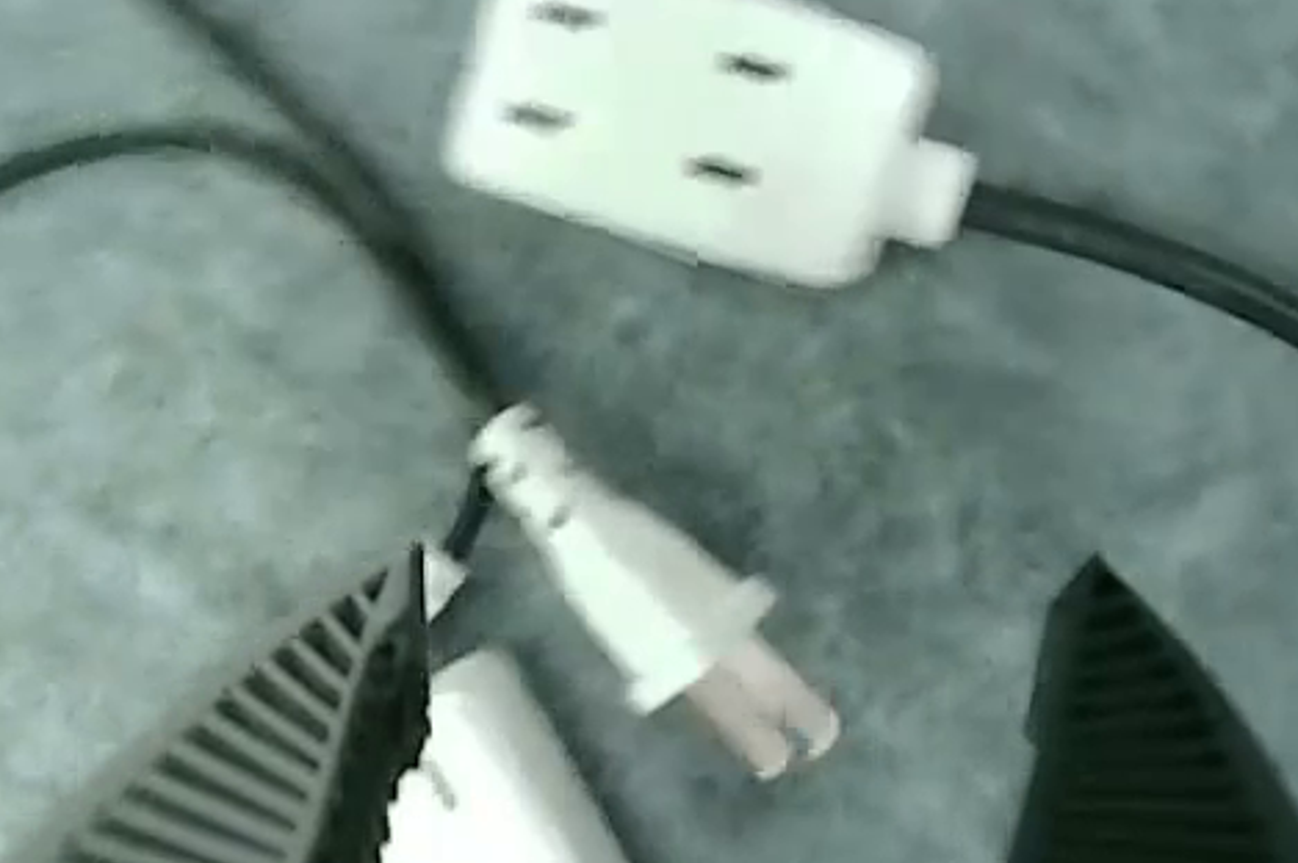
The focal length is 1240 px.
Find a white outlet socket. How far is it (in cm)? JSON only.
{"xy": [690, 112], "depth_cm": 13.9}
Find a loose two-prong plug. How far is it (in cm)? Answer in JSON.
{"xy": [649, 607], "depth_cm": 14.0}
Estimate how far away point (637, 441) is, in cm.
16.1
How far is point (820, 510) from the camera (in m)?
0.156
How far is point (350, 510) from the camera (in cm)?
16.9
